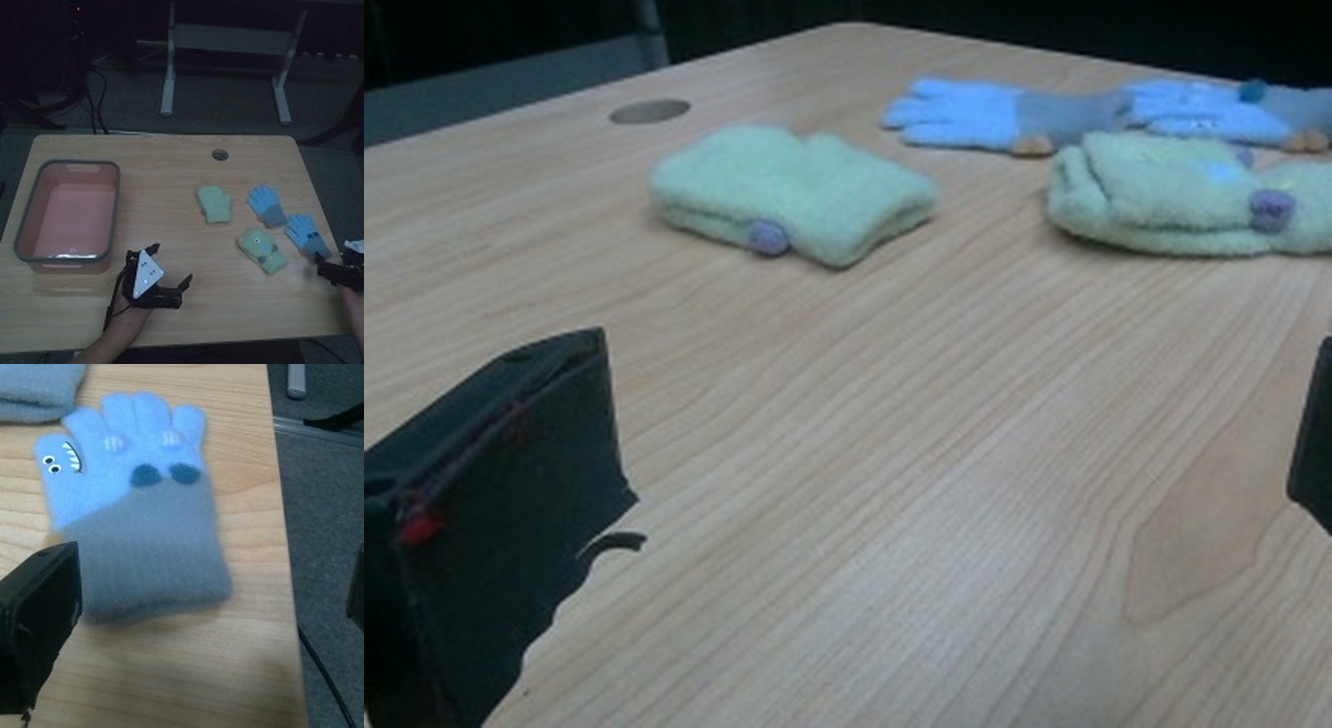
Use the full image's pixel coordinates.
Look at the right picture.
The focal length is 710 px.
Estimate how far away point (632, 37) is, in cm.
149.4
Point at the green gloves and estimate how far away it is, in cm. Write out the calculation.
Pixel: (792, 191)
Endpoints: (661, 162), (917, 221)
Span in pixels = sqrt((917 - 661)^2 + (221 - 162)^2) = 263 px
Physical span ≈ 11.3 cm
Distance from the camera = focal length * physical span / span in pixels = 710 * 11.3 / 263 = 30.5 cm
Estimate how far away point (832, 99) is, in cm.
43.7
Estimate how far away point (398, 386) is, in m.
0.218
